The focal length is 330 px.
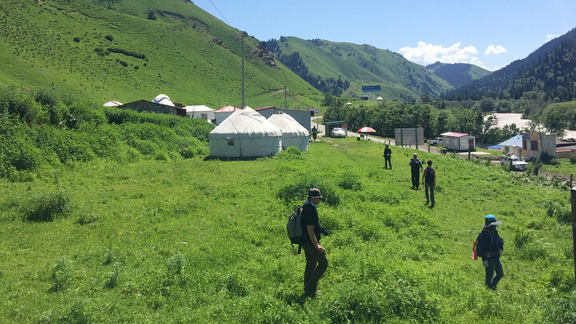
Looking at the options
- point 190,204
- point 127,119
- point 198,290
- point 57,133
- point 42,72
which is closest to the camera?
point 198,290

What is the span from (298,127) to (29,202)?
86.9 ft

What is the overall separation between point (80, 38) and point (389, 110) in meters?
73.6

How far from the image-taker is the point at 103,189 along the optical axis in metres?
13.6

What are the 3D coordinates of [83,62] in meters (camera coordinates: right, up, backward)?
(-42.37, 20.73, -68.94)

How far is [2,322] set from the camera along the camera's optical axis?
193 inches

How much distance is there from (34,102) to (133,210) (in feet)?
39.2

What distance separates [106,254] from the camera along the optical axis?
23.9ft

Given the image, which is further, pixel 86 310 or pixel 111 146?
pixel 111 146

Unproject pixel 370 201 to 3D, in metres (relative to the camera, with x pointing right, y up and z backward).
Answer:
(3.24, -1.55, -13.14)

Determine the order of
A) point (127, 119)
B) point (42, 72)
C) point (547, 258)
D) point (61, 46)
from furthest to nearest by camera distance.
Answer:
point (61, 46)
point (42, 72)
point (127, 119)
point (547, 258)

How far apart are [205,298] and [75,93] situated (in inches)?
2197

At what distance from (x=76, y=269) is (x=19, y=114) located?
14503 millimetres

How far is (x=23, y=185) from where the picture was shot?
12.5 m

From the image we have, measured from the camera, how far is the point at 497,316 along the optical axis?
5535 millimetres

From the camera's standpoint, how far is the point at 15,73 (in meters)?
52.3

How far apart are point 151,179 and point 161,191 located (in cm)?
261

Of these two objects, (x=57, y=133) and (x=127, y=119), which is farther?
(x=127, y=119)

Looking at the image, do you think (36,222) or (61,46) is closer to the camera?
(36,222)

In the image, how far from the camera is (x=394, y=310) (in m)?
5.28

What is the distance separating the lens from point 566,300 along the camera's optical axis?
5.45 metres

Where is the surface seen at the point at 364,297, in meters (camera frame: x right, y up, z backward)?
(1.23, -2.17, -5.34)

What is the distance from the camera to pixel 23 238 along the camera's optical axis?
26.8ft
